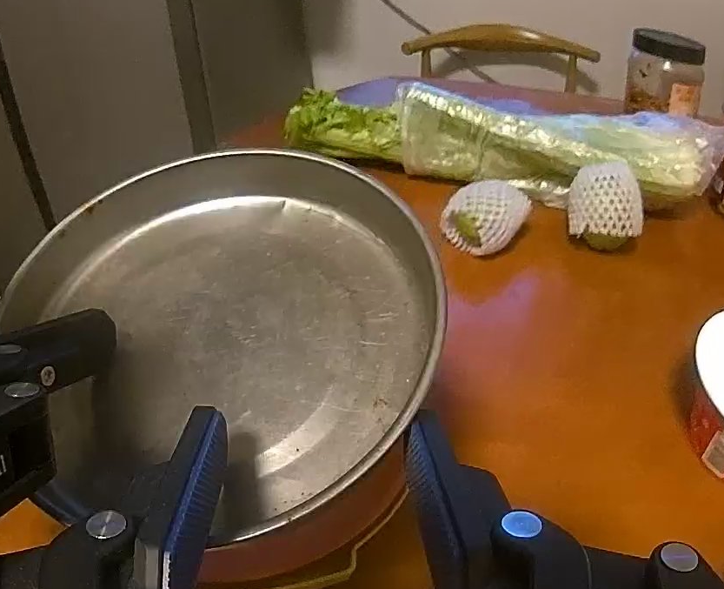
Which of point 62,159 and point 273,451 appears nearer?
point 273,451

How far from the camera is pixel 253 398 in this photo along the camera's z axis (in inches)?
5.72

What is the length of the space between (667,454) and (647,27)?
133.6cm

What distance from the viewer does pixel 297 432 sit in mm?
138

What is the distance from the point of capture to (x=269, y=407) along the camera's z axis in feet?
0.470

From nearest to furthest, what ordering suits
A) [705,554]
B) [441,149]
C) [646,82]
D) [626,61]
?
[705,554]
[441,149]
[646,82]
[626,61]

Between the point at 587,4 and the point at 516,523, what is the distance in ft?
4.798

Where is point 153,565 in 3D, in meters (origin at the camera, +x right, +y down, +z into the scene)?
(-0.029, 0.039, 0.065)

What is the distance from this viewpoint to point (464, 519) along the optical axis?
0.080 metres

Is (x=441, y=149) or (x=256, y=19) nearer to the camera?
(x=441, y=149)

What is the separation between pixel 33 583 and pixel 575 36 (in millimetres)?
1510

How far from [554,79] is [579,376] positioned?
122.3 cm

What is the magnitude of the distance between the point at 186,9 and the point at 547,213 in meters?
0.735

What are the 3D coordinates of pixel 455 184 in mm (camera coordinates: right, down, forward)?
(88, -101, 490)

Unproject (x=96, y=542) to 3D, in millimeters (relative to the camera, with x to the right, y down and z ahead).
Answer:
(-38, 37, 66)

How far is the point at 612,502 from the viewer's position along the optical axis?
237 mm

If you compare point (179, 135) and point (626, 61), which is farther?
point (626, 61)

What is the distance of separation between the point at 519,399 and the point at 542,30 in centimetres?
127.6

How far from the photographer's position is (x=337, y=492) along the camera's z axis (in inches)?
4.39

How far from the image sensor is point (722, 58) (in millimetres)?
1124

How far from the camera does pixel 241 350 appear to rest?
0.508ft

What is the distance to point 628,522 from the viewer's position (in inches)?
8.90

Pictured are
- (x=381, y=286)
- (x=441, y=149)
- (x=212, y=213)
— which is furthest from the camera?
(x=441, y=149)
